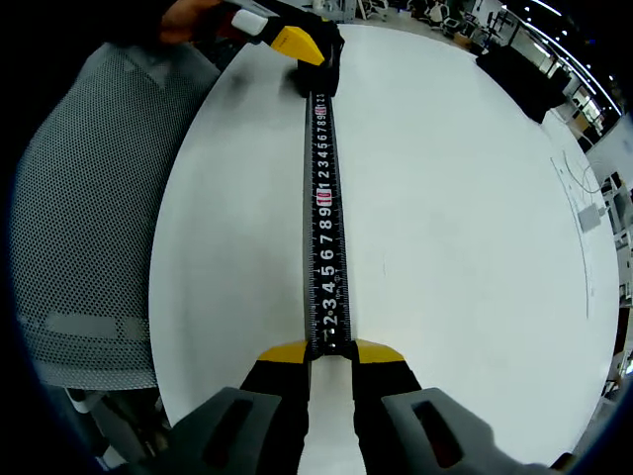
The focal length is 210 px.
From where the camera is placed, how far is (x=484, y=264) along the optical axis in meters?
0.137

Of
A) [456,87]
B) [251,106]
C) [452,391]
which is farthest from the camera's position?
[456,87]

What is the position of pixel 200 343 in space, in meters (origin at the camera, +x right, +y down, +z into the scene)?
(-0.092, 0.074, 0.123)

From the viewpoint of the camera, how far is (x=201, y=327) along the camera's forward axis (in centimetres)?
12.6

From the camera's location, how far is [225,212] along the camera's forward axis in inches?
5.93

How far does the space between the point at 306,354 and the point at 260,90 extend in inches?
10.76

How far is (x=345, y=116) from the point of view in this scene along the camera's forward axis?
0.588ft

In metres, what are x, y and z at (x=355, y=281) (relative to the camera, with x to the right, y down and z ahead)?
(0.020, 0.025, 0.136)

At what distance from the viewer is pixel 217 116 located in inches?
7.36

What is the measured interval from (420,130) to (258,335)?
9.18 inches

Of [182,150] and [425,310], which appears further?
[182,150]

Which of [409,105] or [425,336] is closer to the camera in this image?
[425,336]

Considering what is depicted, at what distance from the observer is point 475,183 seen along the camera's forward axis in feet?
0.520

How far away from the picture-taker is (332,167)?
0.149 meters

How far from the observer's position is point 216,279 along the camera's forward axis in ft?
0.446

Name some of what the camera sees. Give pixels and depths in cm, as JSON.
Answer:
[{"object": "blade", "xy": [325, 218], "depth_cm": 13.7}, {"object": "case", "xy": [321, 81], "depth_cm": 16.6}]

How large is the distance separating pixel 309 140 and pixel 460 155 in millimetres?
151
